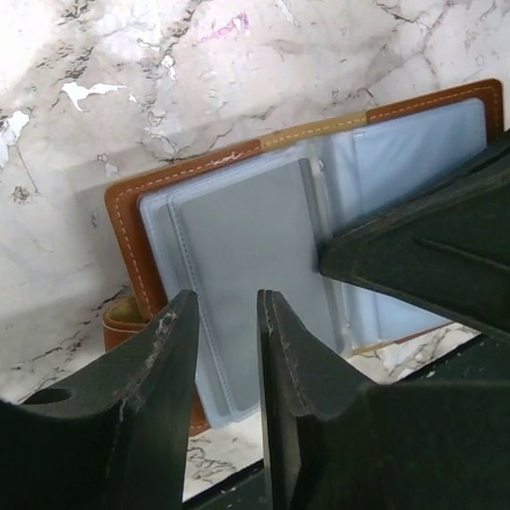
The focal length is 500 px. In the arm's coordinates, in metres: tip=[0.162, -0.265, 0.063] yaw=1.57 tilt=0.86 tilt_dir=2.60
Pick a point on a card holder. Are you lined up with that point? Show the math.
Card holder: pixel (241, 223)
Where the gripper would land if lowered vertically: (194, 283)
Error right in the picture ≈ 0.017 m
Error up in the picture ≈ 0.020 m
Picture right, in the arm's axes = (cos(yaw), sin(yaw)) = (cos(1.57), sin(1.57)) = (0.001, 1.000)
Picture up, in the arm's axes = (-sin(yaw), cos(yaw)) = (-1.000, 0.001)
Move = error right * picture right + error up * picture up = 0.017 * (0.001, 1.000) + 0.020 * (-1.000, 0.001) = (-0.020, 0.017) m
Target = tip + move = (0.162, -0.265) + (-0.020, 0.017) = (0.142, -0.248) m
Length of the move = sqrt((-0.020)^2 + 0.017^2) = 0.026 m
Lined up (within 0.02 m)? 0.026 >= 0.02, so no
